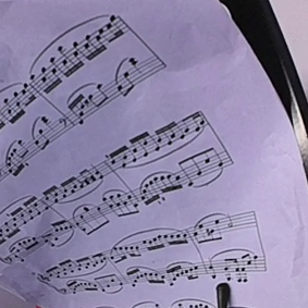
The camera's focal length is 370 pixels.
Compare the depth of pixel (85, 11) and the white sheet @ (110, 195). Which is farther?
white sheet @ (110, 195)
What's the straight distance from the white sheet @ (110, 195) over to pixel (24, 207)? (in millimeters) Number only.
45
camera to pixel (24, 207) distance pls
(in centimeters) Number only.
17.1
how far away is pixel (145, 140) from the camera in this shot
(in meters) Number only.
0.144
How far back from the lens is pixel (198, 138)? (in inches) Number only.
5.4
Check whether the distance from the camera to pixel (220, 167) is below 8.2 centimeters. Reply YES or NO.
NO
